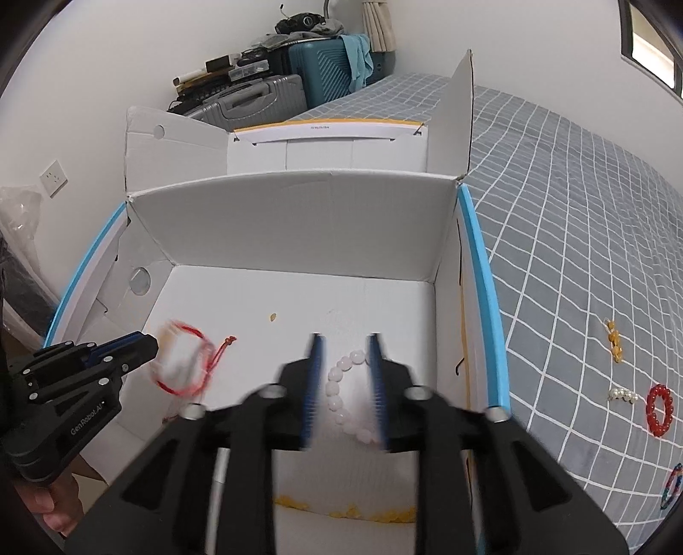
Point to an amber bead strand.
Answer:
[615, 341]

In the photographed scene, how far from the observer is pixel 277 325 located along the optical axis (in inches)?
9.40

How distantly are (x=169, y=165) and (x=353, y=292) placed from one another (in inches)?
11.56

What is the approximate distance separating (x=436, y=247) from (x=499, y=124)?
68.6 centimetres

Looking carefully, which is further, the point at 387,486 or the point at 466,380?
the point at 387,486

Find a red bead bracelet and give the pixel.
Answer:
[659, 409]

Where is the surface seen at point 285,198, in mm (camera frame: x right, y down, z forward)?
(-51, -63, 199)

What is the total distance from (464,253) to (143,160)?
13.77 inches

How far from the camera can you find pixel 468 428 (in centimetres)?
6.6

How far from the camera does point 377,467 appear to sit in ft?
0.519

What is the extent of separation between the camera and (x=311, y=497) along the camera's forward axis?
0.146 meters

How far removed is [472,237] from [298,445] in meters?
0.131

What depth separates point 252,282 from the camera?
10.70 inches

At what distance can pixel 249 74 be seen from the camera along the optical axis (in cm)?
62.2

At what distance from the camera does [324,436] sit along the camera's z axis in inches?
6.93

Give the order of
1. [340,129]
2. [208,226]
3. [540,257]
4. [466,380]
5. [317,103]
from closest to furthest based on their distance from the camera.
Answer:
[466,380] → [208,226] → [540,257] → [340,129] → [317,103]

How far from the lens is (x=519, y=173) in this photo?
0.426 m

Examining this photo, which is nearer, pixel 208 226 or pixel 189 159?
pixel 208 226

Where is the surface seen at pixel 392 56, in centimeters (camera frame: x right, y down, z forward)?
(20.2, -102.5, 88.0)
